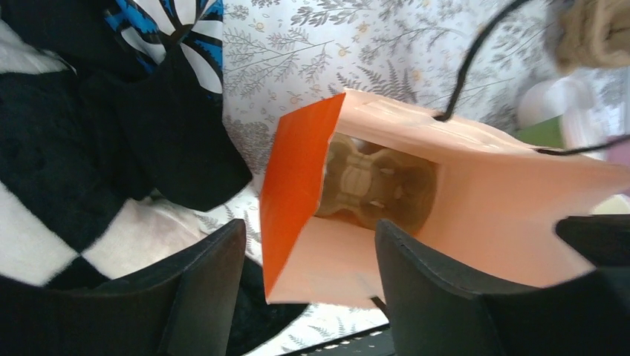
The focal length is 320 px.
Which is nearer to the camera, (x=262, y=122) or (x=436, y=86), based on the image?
(x=262, y=122)

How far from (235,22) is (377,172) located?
250 mm

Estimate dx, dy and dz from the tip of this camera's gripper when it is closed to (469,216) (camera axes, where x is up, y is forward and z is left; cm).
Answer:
(-1.4, 14.8, -14.5)

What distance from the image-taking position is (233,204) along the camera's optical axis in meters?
0.41

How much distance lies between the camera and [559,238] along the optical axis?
215mm

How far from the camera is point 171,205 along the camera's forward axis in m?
0.37

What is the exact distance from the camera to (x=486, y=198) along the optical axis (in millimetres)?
278

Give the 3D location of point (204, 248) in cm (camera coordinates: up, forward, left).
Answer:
(-2.2, 10.3, 3.6)

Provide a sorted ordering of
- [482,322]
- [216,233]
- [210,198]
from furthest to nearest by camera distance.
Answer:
[210,198] > [216,233] > [482,322]

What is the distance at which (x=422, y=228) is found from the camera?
1.248 ft

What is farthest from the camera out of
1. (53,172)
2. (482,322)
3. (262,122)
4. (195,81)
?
(262,122)

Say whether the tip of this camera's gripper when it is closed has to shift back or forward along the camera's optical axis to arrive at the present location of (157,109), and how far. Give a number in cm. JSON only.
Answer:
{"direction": "forward", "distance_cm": 13.2}

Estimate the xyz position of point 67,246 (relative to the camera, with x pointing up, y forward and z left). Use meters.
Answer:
(-0.051, 0.245, 0.193)

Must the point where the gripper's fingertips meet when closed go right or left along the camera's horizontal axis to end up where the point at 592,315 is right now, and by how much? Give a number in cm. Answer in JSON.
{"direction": "right", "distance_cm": 3.5}

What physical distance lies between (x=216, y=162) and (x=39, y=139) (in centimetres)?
15.1

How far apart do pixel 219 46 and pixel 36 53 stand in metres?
0.17

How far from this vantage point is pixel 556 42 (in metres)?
0.48

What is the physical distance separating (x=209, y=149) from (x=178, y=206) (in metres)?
0.08

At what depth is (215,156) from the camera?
0.35 meters

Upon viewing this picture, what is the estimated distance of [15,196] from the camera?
0.23 metres

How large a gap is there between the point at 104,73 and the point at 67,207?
11.4 centimetres

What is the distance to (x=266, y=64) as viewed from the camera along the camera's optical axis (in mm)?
393

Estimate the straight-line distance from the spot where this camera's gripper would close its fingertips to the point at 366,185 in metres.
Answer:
0.27

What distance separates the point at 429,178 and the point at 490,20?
25.6 centimetres

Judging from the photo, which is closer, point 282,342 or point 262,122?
point 262,122

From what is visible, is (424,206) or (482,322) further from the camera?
(424,206)

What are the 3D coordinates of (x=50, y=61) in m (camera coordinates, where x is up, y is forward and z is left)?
(0.117, 0.310, 0.261)
